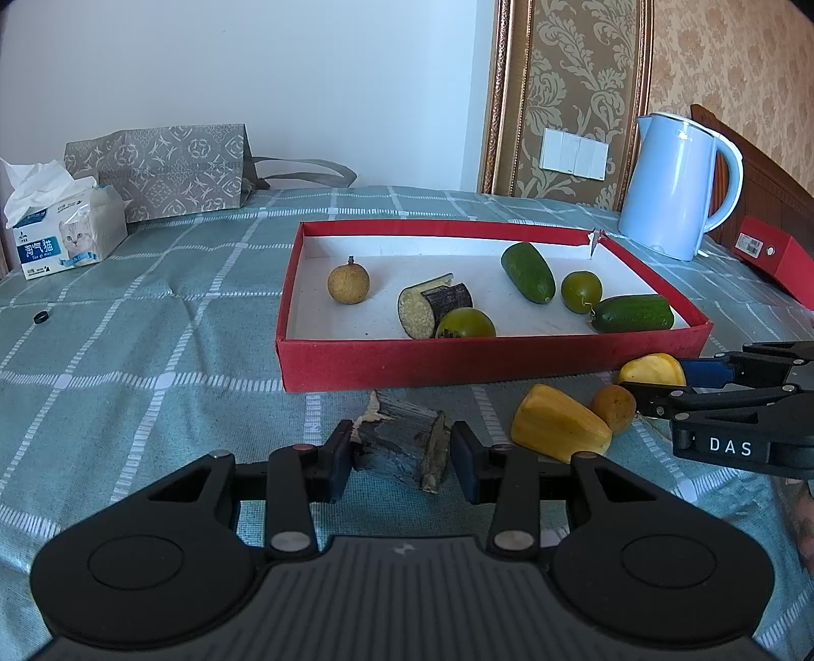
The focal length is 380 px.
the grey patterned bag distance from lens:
401 millimeters
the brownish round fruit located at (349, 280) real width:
30 millimeters
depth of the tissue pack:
287 millimeters
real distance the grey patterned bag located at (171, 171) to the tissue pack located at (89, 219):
150 millimeters
